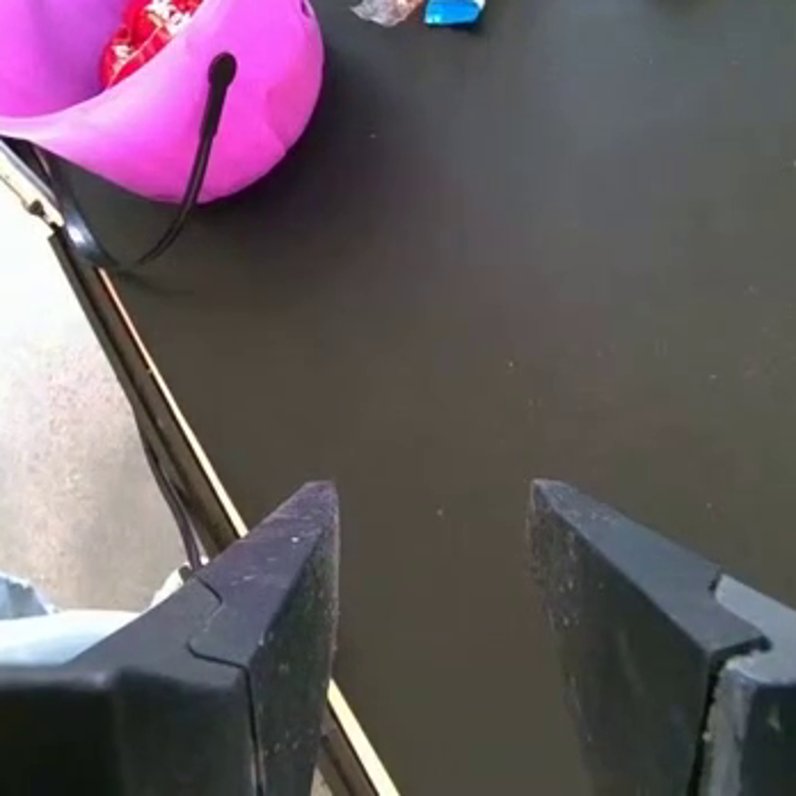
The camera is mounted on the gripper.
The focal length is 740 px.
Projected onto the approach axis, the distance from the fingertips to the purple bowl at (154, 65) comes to 24.9 cm.
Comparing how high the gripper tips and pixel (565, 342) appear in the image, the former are lower.
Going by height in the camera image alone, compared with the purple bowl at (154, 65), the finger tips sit lower.
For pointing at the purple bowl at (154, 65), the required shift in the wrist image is up.
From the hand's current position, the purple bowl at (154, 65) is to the left.
